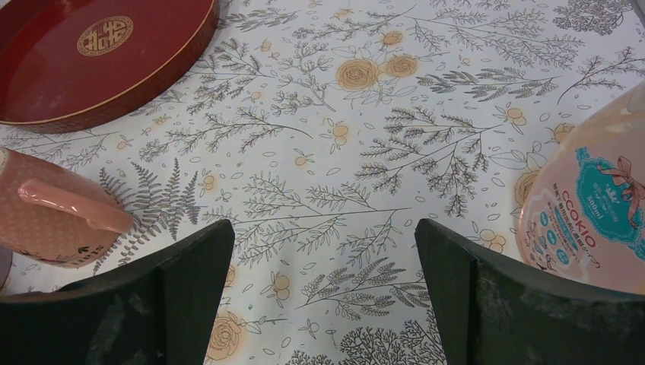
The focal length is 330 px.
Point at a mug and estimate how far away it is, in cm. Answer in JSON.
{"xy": [63, 220], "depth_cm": 22.1}
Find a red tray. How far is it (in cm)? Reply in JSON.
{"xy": [95, 53], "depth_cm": 37.6}
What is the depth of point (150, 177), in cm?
28.5
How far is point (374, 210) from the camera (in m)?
0.239
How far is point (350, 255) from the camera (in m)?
0.227
